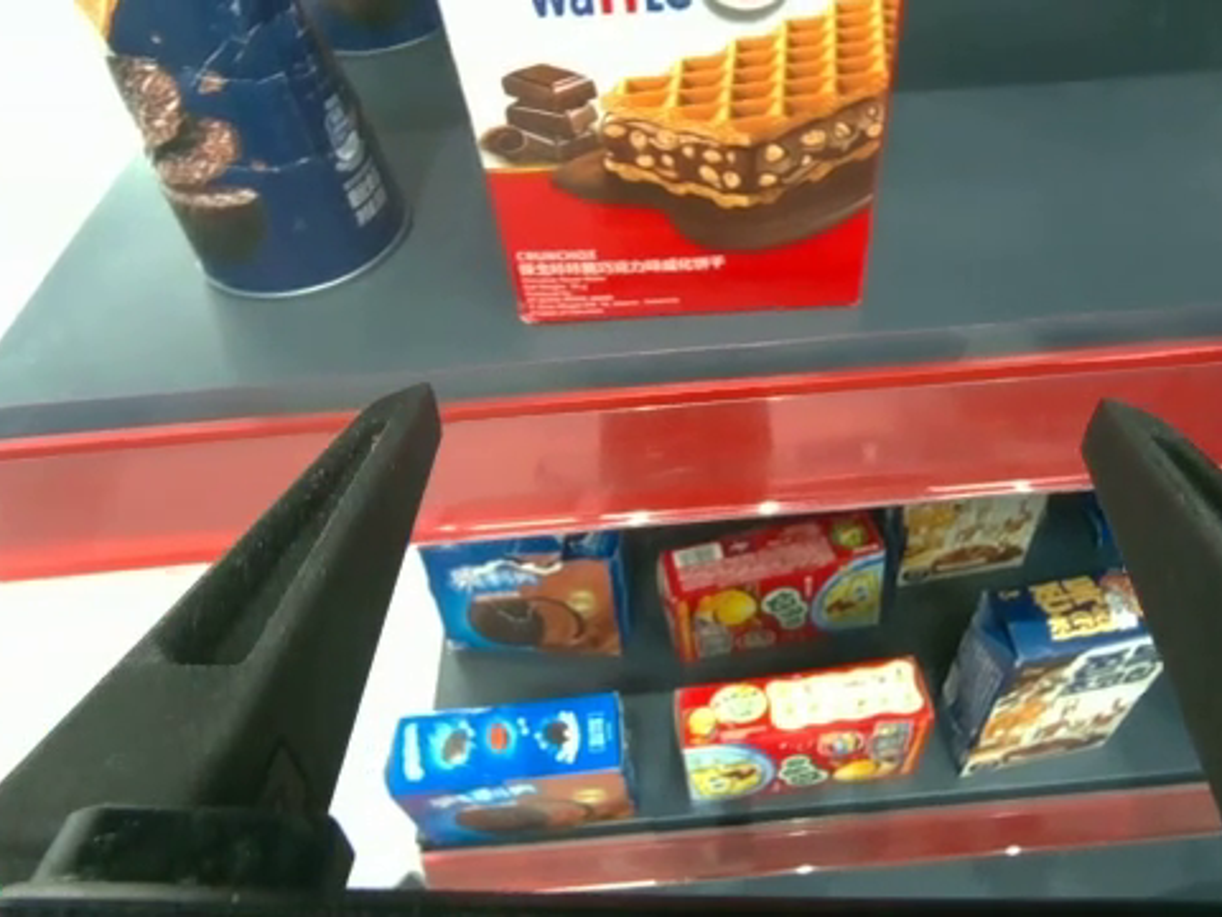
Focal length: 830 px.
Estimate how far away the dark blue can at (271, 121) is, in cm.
21.9
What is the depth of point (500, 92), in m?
0.183
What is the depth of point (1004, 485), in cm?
23.2
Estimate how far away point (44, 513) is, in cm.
22.6
